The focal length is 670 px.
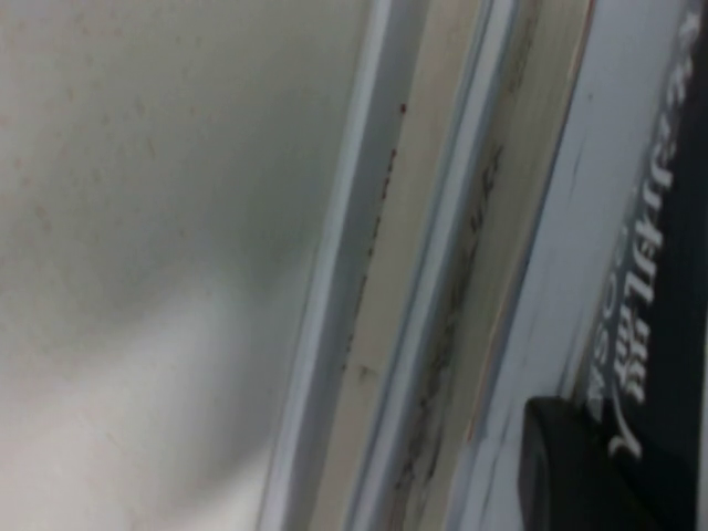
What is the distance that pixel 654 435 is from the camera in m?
0.092

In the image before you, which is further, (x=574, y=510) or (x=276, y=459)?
(x=276, y=459)

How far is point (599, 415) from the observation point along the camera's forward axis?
10.8cm

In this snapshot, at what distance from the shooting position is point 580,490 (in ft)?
0.264

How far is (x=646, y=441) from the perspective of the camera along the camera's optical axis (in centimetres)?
9.4

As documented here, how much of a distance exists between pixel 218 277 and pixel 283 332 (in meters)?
0.029

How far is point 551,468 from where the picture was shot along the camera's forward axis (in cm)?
8.6

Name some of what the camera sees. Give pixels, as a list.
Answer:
- cover (675, 220)

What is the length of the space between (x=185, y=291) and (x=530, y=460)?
0.073 metres

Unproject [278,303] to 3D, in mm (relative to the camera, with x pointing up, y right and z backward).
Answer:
(-7, -17, -162)

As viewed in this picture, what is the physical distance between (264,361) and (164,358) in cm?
3.2

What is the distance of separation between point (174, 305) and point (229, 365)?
2.4cm

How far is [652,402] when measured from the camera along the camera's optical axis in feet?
0.310

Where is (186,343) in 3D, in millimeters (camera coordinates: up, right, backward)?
(-14, -34, -139)

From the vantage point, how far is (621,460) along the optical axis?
9.8cm

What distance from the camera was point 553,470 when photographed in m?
0.085
